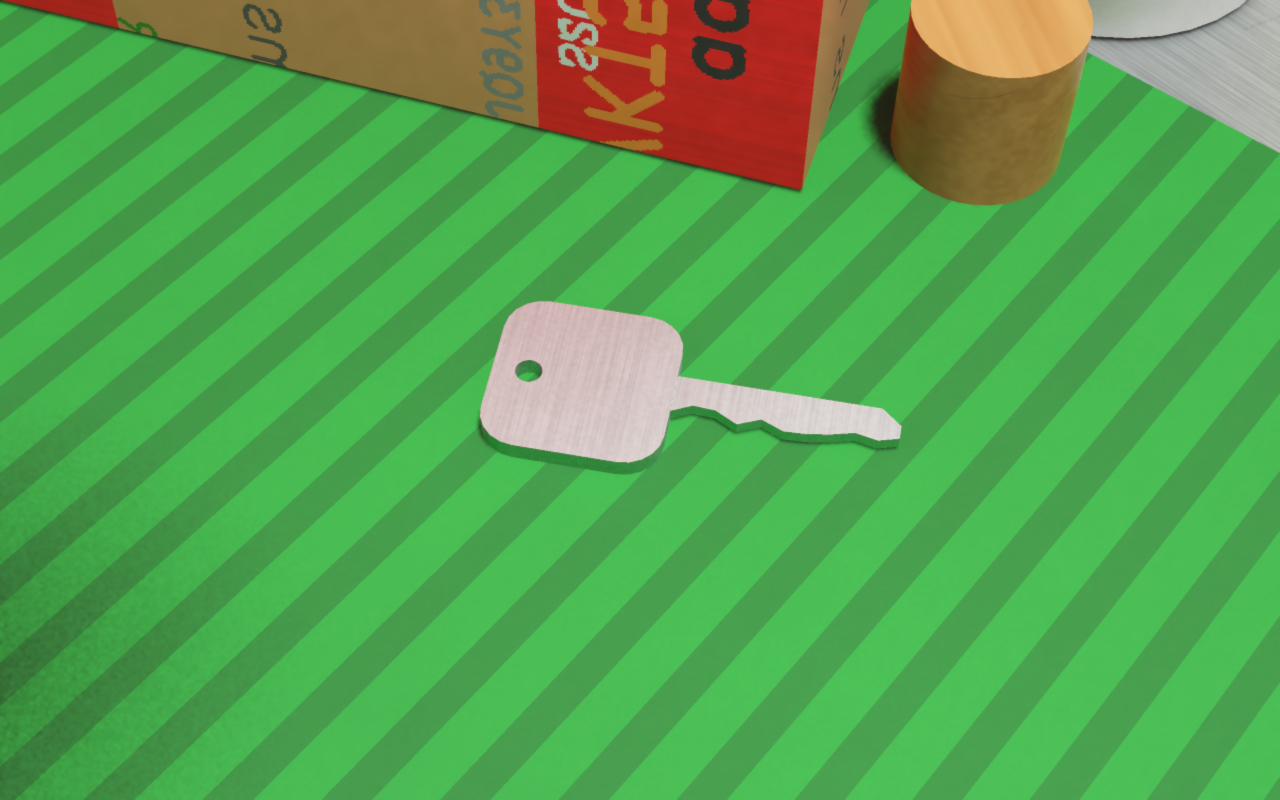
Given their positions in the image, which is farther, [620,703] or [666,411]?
[666,411]

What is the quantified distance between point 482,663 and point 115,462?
6.2 centimetres

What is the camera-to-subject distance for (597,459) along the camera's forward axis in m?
0.299

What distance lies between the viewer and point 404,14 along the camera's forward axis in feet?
1.081

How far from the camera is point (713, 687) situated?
28.1 cm

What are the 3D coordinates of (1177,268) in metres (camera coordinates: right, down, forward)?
(0.082, -0.020, 0.326)

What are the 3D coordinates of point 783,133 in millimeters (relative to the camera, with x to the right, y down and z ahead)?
(22, -41, 325)

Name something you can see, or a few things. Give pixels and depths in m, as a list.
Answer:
- cylinder (988,94): 0.314 m

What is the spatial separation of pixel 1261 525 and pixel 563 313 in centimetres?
10.4

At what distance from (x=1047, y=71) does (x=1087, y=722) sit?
0.096 meters

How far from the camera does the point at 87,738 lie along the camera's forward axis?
0.275 m

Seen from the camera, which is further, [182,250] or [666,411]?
[182,250]

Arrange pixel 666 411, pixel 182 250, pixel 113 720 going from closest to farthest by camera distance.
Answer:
pixel 113 720 → pixel 666 411 → pixel 182 250

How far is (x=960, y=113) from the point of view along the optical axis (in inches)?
12.55

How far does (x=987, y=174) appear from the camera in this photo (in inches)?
12.89

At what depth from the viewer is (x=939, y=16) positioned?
31.8 cm

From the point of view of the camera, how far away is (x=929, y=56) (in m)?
0.316

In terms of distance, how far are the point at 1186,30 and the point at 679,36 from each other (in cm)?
9.7
